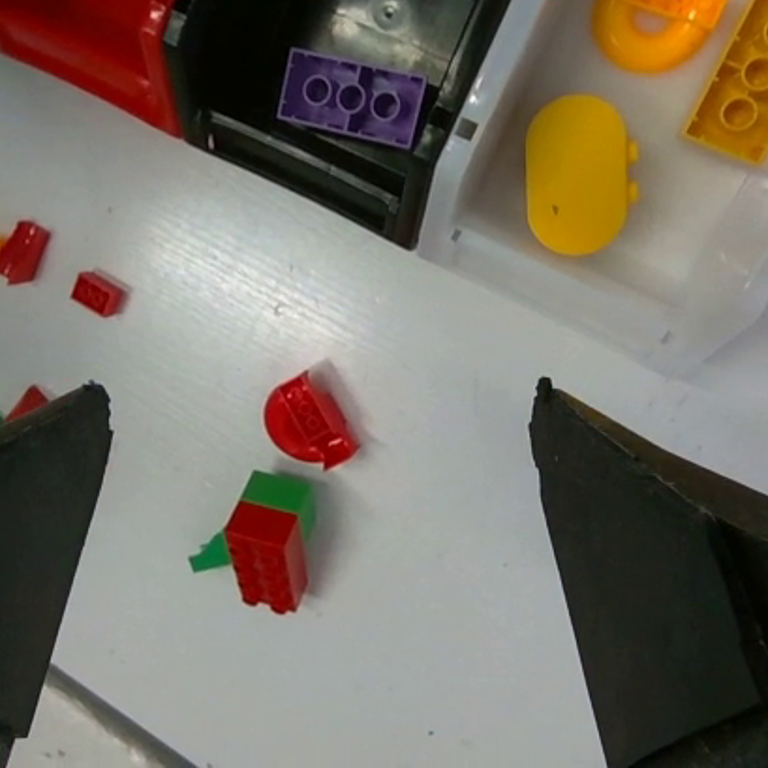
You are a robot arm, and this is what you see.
Input: Give the along-axis distance from the fingertip plane to the red block at <263, 534>.
Output: Approx. 0.062 m.
Input: Tell me how much farther the gripper must advance to line up with the white bin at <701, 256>.
Output: The white bin: 0.140 m.
Input: How far must I translate sideways so my jaws align with the white bin?
Output: Probably 0.157 m right.
